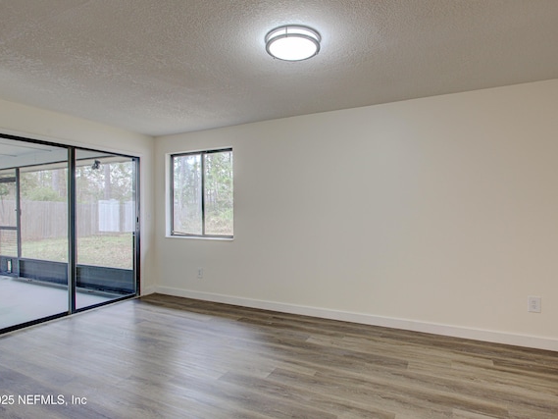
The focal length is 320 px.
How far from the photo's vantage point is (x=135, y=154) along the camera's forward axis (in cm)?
471

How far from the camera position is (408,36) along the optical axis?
80.7 inches

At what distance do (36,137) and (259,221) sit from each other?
2569 millimetres

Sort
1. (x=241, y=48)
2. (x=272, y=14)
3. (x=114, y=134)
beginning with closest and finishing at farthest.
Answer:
(x=272, y=14)
(x=241, y=48)
(x=114, y=134)

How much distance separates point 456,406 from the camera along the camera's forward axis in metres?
1.99

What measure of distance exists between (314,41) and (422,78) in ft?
3.81

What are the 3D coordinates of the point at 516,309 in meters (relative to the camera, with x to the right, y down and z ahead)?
(2.14, 0.90, 2.83)

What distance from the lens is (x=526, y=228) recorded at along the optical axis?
9.16ft

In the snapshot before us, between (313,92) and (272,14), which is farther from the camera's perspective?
(313,92)

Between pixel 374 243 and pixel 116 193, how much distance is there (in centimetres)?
348

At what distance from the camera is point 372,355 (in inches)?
107

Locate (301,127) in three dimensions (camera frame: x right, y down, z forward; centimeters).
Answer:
(27, -97, 382)

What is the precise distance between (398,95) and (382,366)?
2449mm

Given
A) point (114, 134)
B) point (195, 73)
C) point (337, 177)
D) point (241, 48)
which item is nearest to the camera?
point (241, 48)

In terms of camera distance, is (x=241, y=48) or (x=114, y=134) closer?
(x=241, y=48)

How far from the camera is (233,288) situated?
4.32m

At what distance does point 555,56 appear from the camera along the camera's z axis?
2279 millimetres

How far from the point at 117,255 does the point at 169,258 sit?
2.25 feet

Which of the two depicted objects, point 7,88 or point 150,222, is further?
point 150,222

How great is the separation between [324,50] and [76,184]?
3.38m

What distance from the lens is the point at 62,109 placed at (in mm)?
3627

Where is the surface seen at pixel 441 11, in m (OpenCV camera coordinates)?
(0.91, -1.11, 1.78)

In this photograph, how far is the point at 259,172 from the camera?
4108mm
